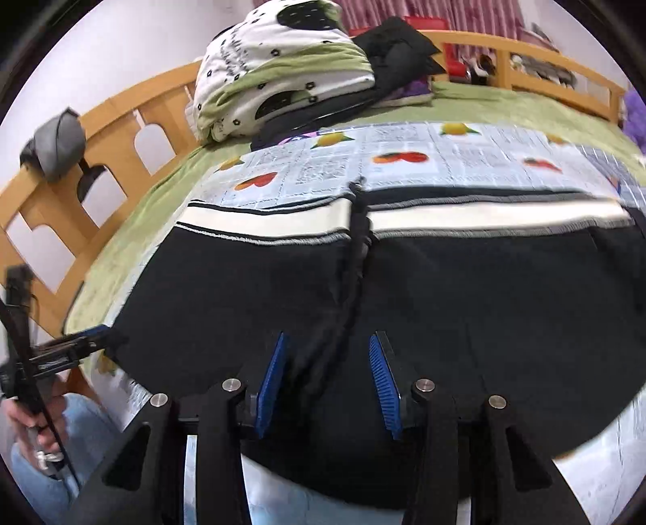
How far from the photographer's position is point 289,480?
0.122m

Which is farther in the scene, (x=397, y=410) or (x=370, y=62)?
(x=370, y=62)

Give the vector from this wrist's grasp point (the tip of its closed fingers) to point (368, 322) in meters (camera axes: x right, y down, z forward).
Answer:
(0.029, -0.001, 0.055)

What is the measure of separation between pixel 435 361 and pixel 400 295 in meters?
0.062

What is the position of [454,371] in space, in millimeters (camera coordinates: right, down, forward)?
(84, 64, 143)

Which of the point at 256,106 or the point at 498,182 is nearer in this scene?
the point at 498,182

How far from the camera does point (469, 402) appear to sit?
68 mm

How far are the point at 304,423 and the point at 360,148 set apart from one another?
1.359 ft

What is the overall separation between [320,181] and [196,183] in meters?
0.372

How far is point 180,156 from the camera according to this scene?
28.32 inches

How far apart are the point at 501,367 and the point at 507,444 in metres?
0.110

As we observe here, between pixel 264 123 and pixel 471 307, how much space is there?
0.699 m

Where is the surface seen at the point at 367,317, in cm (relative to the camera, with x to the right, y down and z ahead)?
(3.0, 3.2, 18.8)

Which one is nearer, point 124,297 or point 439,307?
point 439,307

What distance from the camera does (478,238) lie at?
0.197m

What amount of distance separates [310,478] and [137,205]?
804 millimetres

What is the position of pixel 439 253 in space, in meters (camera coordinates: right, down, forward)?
(0.098, -0.019, 0.202)

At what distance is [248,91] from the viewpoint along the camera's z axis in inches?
20.32

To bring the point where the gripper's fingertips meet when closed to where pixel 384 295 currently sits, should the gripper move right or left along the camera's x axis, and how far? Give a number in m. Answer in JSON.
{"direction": "right", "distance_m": 0.044}

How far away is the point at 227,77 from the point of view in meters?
0.508

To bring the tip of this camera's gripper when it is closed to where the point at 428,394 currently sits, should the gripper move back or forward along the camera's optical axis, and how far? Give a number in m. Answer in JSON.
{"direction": "back", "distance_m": 0.059}

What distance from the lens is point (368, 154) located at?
36.9 centimetres

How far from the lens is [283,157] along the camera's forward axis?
0.454m

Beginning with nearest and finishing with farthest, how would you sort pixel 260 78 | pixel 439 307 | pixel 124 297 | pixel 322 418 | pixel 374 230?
pixel 322 418, pixel 439 307, pixel 374 230, pixel 124 297, pixel 260 78

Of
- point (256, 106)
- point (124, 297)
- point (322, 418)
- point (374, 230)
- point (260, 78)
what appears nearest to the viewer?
point (322, 418)

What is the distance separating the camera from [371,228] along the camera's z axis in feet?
0.790

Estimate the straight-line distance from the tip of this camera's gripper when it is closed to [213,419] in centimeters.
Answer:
7.9
